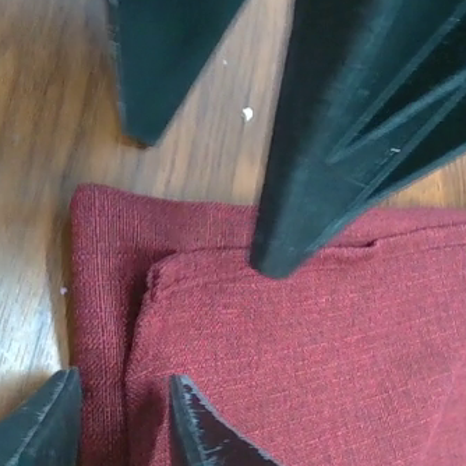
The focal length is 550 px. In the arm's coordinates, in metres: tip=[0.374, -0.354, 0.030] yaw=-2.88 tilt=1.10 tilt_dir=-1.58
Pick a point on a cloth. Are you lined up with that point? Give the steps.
Cloth: at (371, 369)
Going straight down, the gripper lands at: (116, 386)
Offset right in the image ~ 0.117 m
Offset up in the image ~ 0.009 m
Image right, in the arm's axes = (cos(yaw), sin(yaw)) = (cos(-2.88), sin(-2.88)) = (-0.966, -0.259)
Image up, in the arm's axes = (-sin(yaw), cos(yaw)) = (0.259, -0.966)
Move = offset right * image right + offset up * image up = 0.117 * (-0.966, -0.259) + 0.009 * (0.259, -0.966) = (-0.111, -0.039) m
Target = tip + move = (0.374, -0.354) + (-0.111, -0.039) = (0.263, -0.393) m
Distance to move = sqrt((-0.111)**2 + (-0.039)**2) = 0.118 m
Lined up (within 0.02 m)? 0.118 >= 0.02, so no
